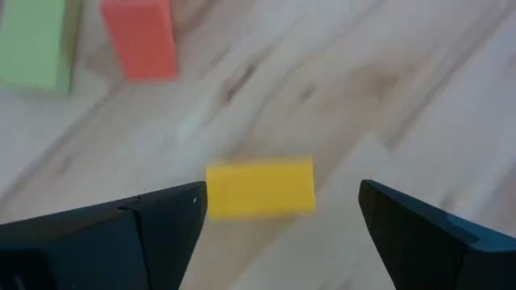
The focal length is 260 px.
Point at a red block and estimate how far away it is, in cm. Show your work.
Position in the image: (142, 38)
Edges: (113, 41), (172, 35)
Size in pixels = √((172 − 113)² + (41 − 35)²) = 59 px
Real size ≈ 3.1 cm
Depth = focal length × real size / size in pixels = 260 × 3.1 / 59 = 13.7 cm
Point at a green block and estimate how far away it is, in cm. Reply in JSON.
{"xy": [36, 40], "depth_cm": 13.5}
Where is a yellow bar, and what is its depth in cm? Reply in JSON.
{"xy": [260, 187], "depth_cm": 14.5}
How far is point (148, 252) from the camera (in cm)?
6.2
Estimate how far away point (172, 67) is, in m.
0.15
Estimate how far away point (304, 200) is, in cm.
14.7
